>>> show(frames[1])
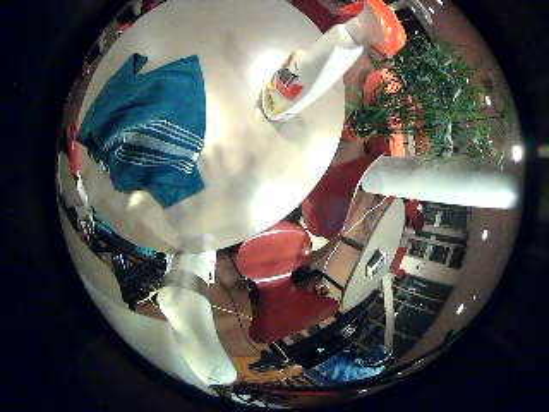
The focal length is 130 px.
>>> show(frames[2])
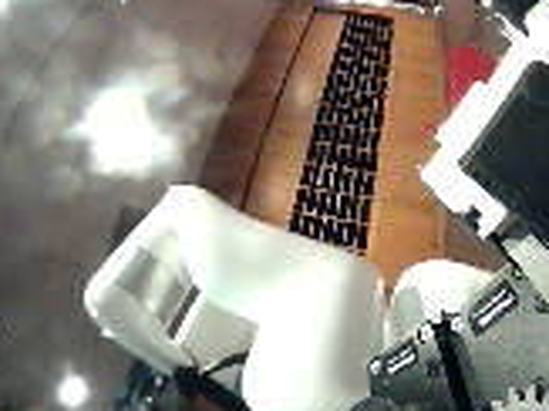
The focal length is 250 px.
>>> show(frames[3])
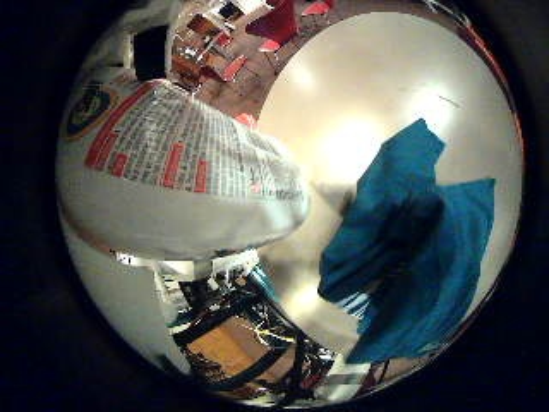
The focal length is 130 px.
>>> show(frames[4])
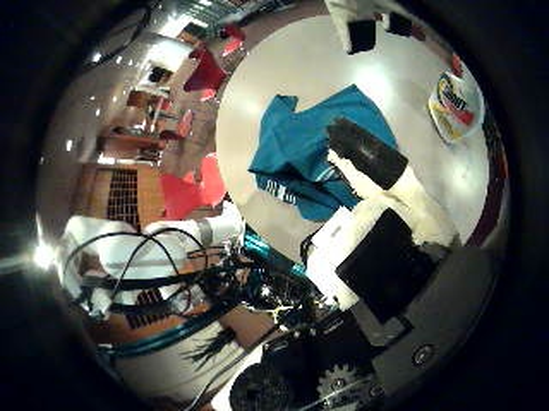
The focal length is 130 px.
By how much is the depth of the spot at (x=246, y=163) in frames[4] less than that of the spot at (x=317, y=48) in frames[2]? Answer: 293.9cm.
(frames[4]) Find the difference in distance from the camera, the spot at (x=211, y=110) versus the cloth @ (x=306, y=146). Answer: About 158.3cm.
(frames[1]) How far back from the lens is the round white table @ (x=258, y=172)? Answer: About 26.6cm.
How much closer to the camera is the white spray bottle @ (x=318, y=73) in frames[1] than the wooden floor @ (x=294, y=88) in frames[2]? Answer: 314.6cm.
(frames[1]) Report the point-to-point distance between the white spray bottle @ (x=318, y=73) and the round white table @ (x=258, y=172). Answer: About 20.9cm.
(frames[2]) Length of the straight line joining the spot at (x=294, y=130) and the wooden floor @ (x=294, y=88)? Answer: About 62.7cm.
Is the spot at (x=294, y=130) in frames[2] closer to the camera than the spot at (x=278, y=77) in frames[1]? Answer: No.
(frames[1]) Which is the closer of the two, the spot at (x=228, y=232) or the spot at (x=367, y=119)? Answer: The spot at (x=228, y=232).
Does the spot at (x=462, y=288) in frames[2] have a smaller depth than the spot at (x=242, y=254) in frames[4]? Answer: Yes.
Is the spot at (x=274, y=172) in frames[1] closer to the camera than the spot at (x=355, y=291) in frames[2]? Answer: No.
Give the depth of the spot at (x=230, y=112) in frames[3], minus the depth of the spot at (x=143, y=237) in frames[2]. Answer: 144.1cm.
